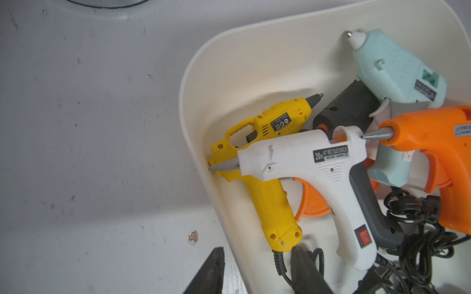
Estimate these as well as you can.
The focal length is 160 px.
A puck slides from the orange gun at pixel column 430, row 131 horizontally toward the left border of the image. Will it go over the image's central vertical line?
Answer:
yes
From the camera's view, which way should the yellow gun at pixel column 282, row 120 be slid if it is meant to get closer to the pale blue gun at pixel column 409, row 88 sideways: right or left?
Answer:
right
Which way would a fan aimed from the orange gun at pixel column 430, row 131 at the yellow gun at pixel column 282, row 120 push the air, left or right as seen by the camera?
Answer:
left
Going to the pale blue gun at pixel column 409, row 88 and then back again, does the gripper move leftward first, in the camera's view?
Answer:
no
